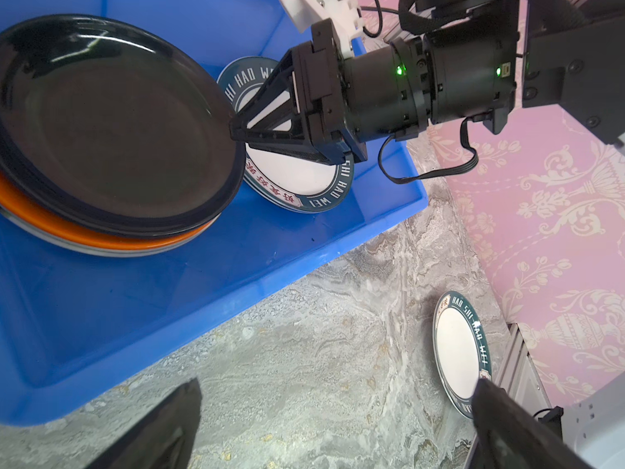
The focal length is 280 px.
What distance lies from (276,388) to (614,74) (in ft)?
0.989

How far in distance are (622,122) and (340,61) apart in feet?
0.543

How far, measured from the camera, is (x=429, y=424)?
365 mm

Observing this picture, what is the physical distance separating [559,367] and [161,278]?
839 mm

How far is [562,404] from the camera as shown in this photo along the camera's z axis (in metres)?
0.625

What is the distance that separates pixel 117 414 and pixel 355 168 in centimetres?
33.1

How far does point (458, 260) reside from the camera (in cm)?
55.6

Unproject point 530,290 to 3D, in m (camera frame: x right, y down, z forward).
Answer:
(0.515, 0.123, 0.618)

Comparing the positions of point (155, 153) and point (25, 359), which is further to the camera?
point (155, 153)

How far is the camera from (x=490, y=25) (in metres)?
0.160

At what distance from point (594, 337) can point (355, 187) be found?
63.0 centimetres

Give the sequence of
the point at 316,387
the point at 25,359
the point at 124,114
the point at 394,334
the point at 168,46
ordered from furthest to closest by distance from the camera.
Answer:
the point at 394,334 → the point at 316,387 → the point at 168,46 → the point at 124,114 → the point at 25,359

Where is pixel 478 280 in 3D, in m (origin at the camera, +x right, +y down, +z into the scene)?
(0.368, 0.095, 0.590)

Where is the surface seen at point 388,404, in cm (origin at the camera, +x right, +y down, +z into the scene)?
(9.3, 19.2, 33.3)

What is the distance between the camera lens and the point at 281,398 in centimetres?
25.9

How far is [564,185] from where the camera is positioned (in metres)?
0.534

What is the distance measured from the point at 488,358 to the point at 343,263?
1.173ft

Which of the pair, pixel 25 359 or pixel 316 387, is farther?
pixel 316 387

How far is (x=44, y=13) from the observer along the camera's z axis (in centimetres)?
21.1

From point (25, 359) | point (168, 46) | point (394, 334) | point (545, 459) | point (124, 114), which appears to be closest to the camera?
point (545, 459)

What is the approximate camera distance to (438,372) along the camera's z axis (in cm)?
38.1

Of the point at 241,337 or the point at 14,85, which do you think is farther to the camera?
the point at 241,337

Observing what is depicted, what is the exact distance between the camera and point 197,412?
9.9 centimetres
